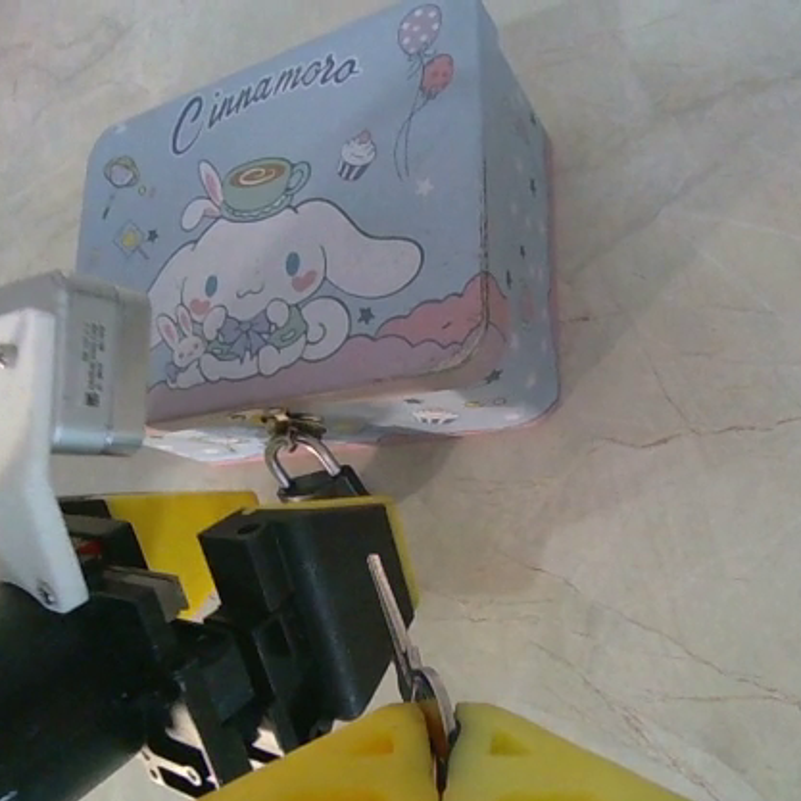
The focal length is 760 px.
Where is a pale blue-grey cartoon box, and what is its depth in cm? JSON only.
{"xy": [329, 216], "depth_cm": 23.8}
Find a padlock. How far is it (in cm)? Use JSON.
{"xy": [339, 481], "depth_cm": 27.7}
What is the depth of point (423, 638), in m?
0.276
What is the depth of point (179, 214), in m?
0.271
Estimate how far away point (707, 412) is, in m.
0.246
